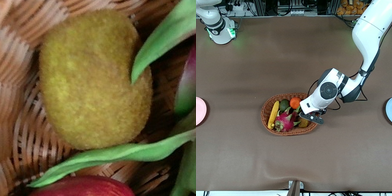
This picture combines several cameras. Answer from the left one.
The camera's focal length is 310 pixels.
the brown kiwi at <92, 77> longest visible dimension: 6 centimetres
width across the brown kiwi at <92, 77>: 4 centimetres
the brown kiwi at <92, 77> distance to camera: 14 centimetres
